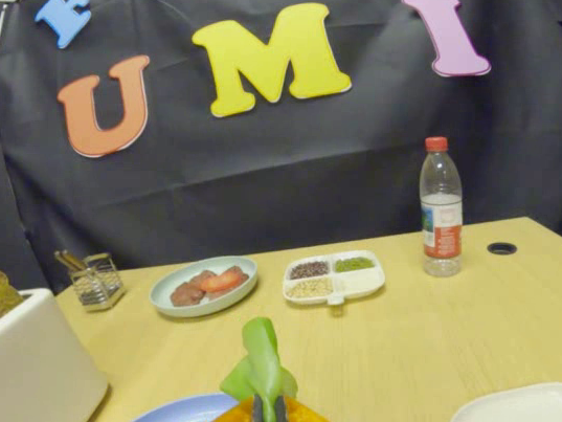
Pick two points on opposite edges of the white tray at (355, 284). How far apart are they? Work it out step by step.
Physical span ≈ 16.3 cm
Edge pixels: (283, 286), (383, 271)
Apparent span = sqrt((383 - 283)^2 + (286 - 271)^2) = 101 px
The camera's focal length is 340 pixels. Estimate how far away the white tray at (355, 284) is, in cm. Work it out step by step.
Depth = focal length * physical span / apparent span = 340 * 16.3 / 101 = 54.9 cm
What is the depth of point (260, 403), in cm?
12.7
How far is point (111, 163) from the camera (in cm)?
83.8
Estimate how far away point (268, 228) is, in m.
0.862
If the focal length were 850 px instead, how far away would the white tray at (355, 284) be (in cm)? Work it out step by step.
Depth = focal length * physical span / apparent span = 850 * 16.3 / 101 = 137.2 cm
